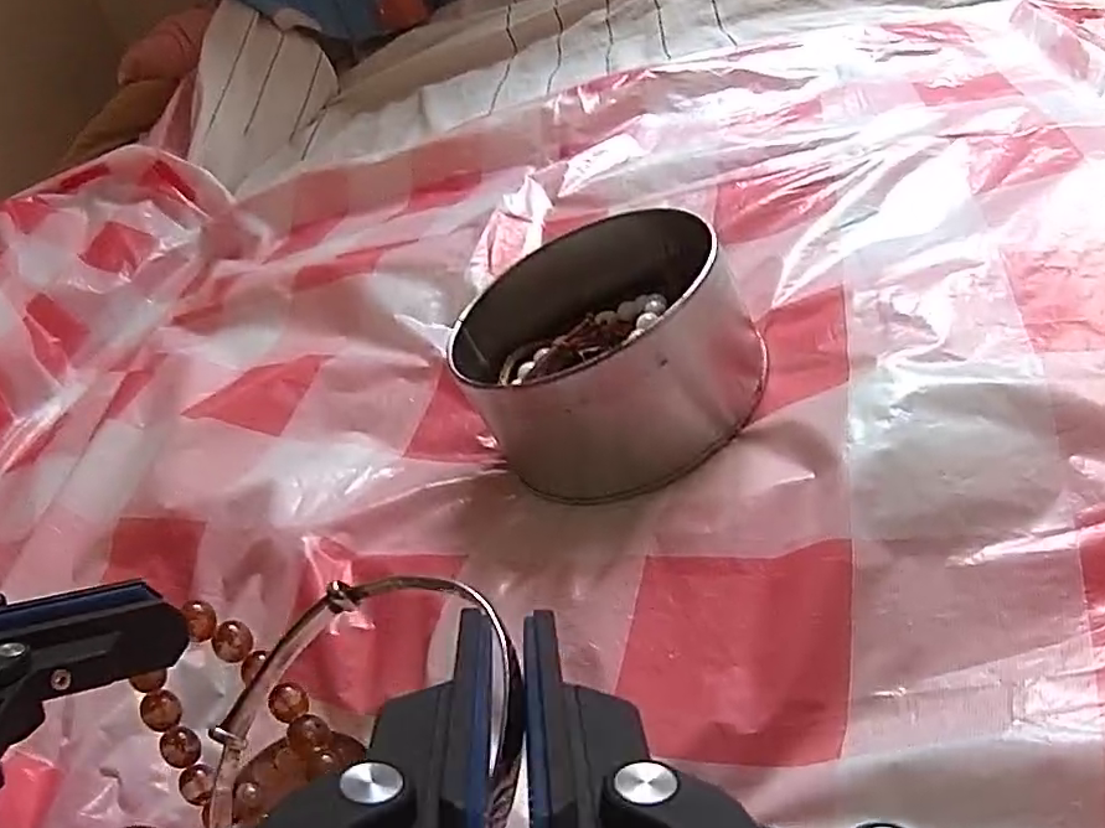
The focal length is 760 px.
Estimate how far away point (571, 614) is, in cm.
19.8
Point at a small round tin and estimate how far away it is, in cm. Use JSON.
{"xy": [610, 427], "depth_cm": 21.5}
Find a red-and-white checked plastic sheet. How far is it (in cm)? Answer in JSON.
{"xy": [1093, 555], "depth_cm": 13.4}
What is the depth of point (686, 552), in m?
0.197
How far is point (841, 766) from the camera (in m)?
0.140
